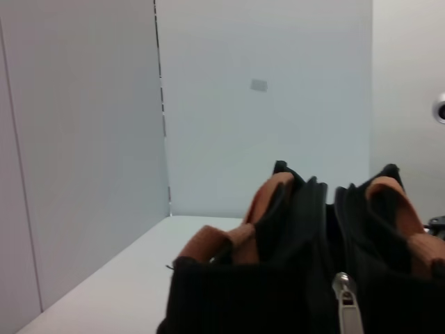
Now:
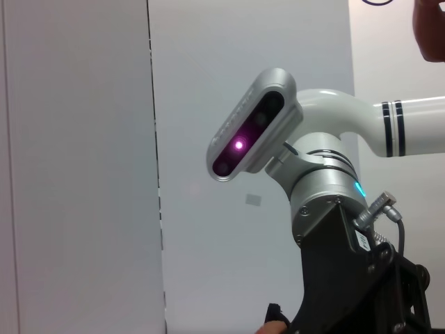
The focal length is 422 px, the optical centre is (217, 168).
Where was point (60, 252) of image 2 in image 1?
[62, 126]
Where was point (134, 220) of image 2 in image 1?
[136, 103]
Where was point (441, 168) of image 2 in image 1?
out of view
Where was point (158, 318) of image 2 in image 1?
[163, 200]
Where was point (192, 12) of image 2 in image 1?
out of view
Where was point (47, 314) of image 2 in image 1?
[54, 185]
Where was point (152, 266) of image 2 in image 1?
[156, 151]
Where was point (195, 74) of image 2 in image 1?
out of view
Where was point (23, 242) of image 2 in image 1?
[23, 111]
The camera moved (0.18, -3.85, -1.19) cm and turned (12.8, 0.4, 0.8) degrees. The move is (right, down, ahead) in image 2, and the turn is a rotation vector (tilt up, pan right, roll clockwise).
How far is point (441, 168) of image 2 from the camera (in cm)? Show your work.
Match in image 1: out of view, so can't triangulate
Depth ~ 160.8 cm
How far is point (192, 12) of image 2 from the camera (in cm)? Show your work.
Match in image 1: out of view, so can't triangulate
Depth ~ 86.3 cm
